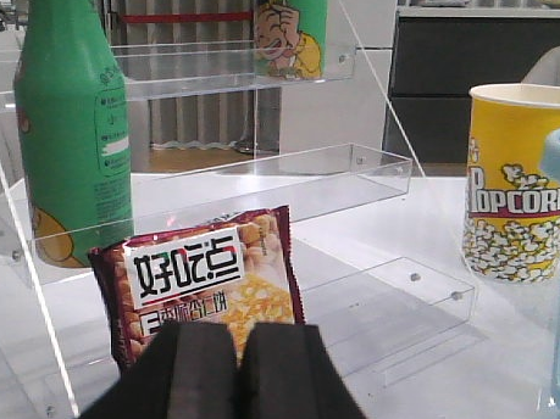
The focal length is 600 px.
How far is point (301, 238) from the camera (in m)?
0.702
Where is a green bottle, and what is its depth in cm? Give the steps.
Location: (72, 124)
Edge pixels: (17, 118), (127, 112)
Apparent size = sqrt((127 - 17)^2 + (118 - 112)^2) = 110 px
Actual size: about 6.4 cm
Distance = focal length * actual size / apparent size = 600 * 6.4 / 110 = 34.9 cm
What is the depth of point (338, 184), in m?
0.494
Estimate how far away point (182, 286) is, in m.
0.363
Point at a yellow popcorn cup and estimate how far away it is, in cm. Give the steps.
Location: (520, 178)
Edge pixels: (529, 282), (542, 85)
Apparent size = sqrt((542 - 529)^2 + (282 - 85)^2) = 197 px
Actual size: about 19.6 cm
Distance = focal length * actual size / apparent size = 600 * 19.6 / 197 = 59.7 cm
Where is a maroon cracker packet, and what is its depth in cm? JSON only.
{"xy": [205, 284], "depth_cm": 37.2}
